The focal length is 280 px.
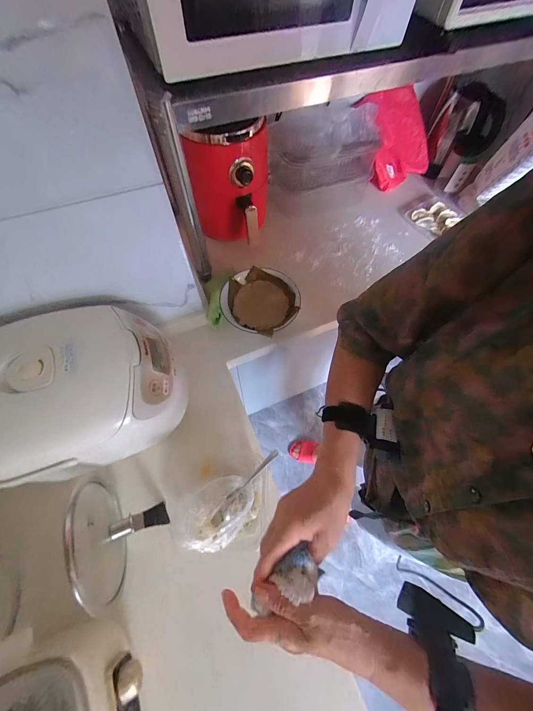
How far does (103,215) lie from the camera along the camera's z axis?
419mm

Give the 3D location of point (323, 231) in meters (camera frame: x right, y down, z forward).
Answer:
(0.178, -0.385, 0.861)

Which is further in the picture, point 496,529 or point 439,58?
point 439,58

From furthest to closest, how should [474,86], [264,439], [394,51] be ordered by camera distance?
[264,439]
[474,86]
[394,51]

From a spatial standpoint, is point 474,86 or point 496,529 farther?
point 474,86

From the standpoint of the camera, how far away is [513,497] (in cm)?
22.0

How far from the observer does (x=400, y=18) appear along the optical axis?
18.77 inches

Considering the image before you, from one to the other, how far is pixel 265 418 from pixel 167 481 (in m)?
0.92

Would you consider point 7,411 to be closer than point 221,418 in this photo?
Yes

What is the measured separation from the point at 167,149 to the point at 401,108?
83.2cm

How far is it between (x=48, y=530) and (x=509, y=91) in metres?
1.55

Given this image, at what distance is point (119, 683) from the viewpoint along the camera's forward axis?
0.36m

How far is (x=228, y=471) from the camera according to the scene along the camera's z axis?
0.56m

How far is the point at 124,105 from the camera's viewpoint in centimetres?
31.3

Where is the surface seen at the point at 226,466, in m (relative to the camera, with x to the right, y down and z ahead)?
(-0.080, 0.224, 0.558)

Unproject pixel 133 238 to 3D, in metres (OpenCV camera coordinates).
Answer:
(-0.227, -0.198, 0.472)

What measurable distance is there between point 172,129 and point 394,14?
42.3 centimetres

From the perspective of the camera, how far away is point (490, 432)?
237mm

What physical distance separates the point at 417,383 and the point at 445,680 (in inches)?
10.96

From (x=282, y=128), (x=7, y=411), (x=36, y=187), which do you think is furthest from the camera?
(x=282, y=128)

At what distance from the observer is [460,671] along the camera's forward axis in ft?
0.88

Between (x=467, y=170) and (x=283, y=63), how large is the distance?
75.0 centimetres

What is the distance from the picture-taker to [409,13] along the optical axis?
482mm
